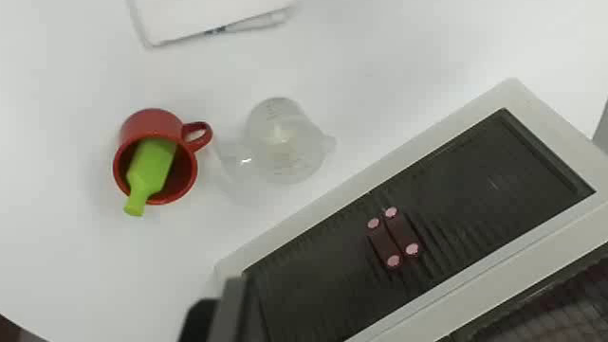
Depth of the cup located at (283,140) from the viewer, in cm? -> 84.2 centimeters
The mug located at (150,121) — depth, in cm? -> 80.8 centimeters
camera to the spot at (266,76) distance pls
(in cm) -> 83.5 centimeters
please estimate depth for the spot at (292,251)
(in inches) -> 35.1 inches
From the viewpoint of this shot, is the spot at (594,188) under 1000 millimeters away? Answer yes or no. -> yes
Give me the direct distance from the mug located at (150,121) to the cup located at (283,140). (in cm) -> 15.6 centimeters
